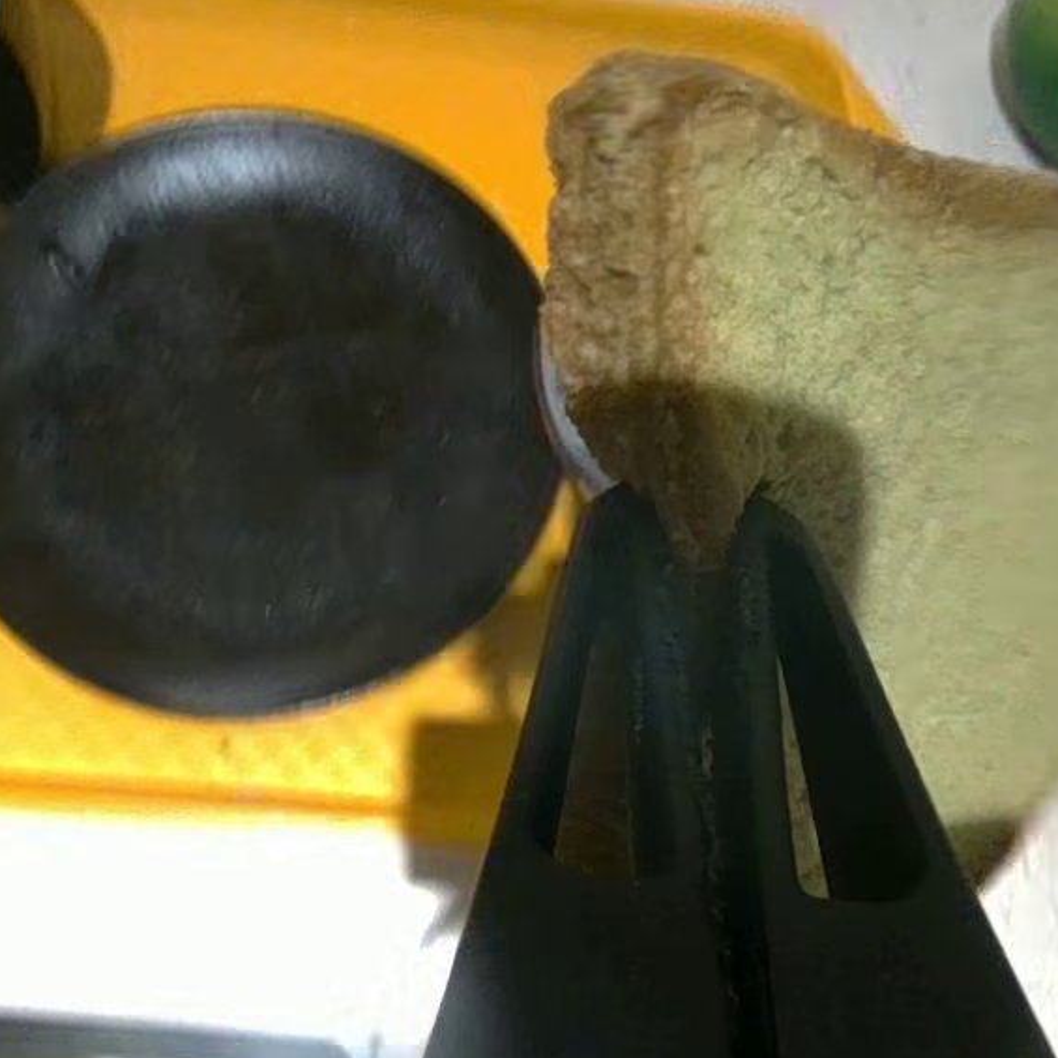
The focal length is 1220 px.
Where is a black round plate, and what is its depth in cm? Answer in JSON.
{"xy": [236, 461], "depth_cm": 37.8}
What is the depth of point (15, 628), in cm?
34.4
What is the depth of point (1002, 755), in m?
0.16
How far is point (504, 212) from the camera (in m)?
0.41
